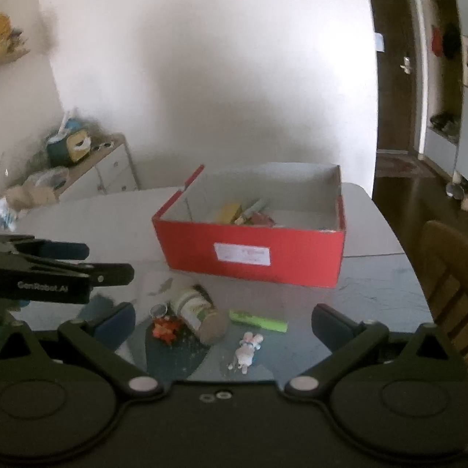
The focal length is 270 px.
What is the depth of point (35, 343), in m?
0.067
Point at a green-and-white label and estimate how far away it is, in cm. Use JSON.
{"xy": [197, 314], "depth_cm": 31.7}
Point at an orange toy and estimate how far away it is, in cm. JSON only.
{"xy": [166, 329], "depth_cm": 33.9}
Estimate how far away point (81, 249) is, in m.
0.247
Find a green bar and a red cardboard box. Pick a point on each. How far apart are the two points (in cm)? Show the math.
Green bar: at (258, 320), depth ≈ 32.9 cm
Red cardboard box: at (303, 262), depth ≈ 34.8 cm
Offset in the image plane ≈ 9.4 cm
Depth offset = 34.8 − 32.9 = 1.9 cm
Straight-line distance = √(offset in the image plane² + depth offset²) = √(9.4² + 1.9²) = 9.6 cm
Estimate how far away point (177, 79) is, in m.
1.066
